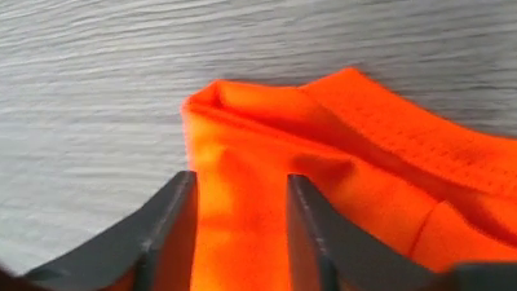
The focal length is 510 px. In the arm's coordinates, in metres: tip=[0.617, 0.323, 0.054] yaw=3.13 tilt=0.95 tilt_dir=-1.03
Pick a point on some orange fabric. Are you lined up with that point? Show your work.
Orange fabric: at (449, 194)
Spot straight below the gripper: (251, 177)
Gap right in the picture ≈ 0.057 m
Gap up in the picture ≈ 0.003 m
Picture right, in the arm's axes = (cos(yaw), sin(yaw)) = (cos(3.13), sin(3.13)) = (-1.000, 0.012)
Picture up, in the arm's axes = (-sin(yaw), cos(yaw)) = (-0.012, -1.000)
Move = gap right × picture right + gap up × picture up = 0.057 × (-1.000, 0.012) + 0.003 × (-0.012, -1.000) = (-0.057, -0.002) m
New position = tip + move = (0.617, 0.323) + (-0.057, -0.002) = (0.560, 0.321) m
Distance to move = √((-0.057)² + (-0.002)²) = 0.057 m
Lined up (within 0.02 m)? 0.057 ≥ 0.02, so no
